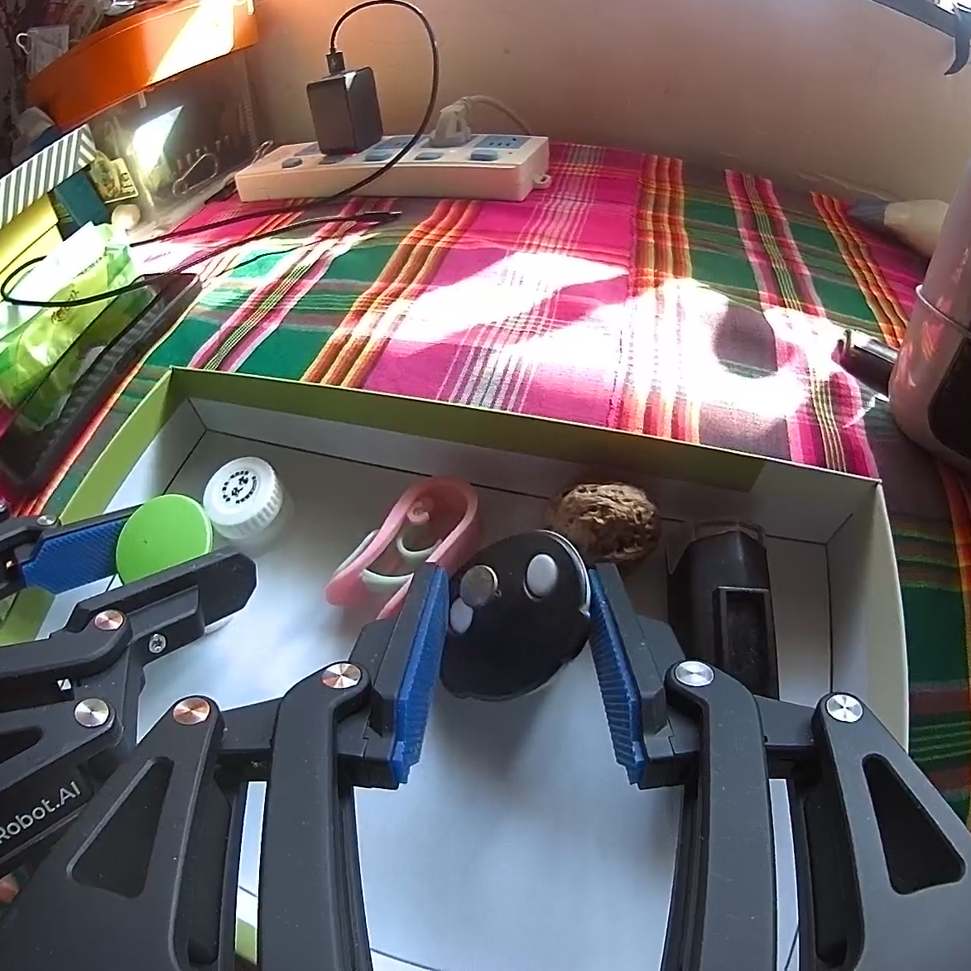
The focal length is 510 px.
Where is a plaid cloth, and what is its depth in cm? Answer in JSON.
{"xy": [660, 296], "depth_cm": 22.8}
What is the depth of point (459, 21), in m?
0.340
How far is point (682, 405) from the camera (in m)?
0.184
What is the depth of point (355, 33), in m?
0.360
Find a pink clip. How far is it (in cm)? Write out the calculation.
Position in the image: (430, 524)
Endpoints: (376, 595), (471, 486)
Span in pixels = √((471 - 376)² + (595 - 486)²) = 145 px
True span ≈ 4.0 cm
Depth = focal length × true span / span in pixels = 510 × 4.0 / 145 = 14.1 cm
